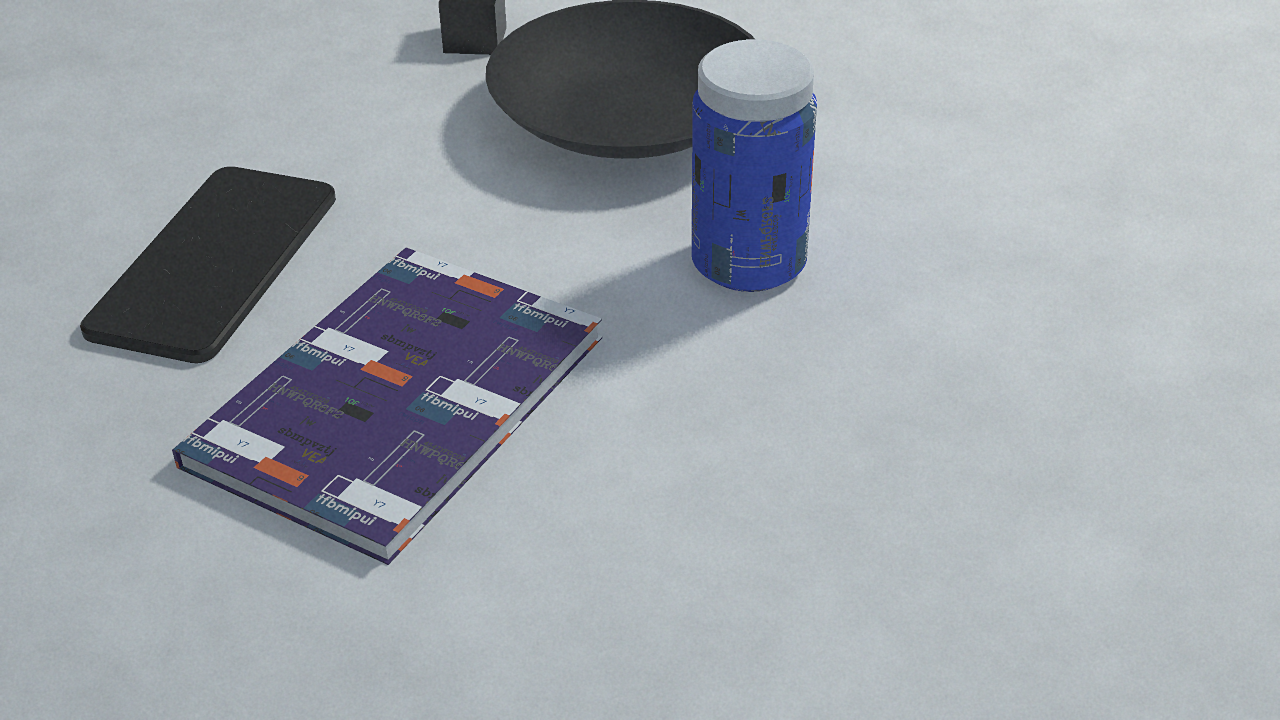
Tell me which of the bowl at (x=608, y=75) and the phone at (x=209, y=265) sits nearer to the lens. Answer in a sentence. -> It looks like the phone is nearer.
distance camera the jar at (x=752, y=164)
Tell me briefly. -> 823 mm or so.
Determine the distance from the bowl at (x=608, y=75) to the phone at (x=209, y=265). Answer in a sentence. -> My estimate is 288 mm.
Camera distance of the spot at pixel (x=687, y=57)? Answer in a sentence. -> Its depth is about 1043 mm.
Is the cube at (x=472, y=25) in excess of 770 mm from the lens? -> Yes.
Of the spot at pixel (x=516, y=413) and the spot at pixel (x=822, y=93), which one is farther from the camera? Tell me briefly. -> The spot at pixel (x=822, y=93), I'd say.
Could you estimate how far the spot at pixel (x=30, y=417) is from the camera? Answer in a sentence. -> The spot at pixel (x=30, y=417) sits about 814 mm away.
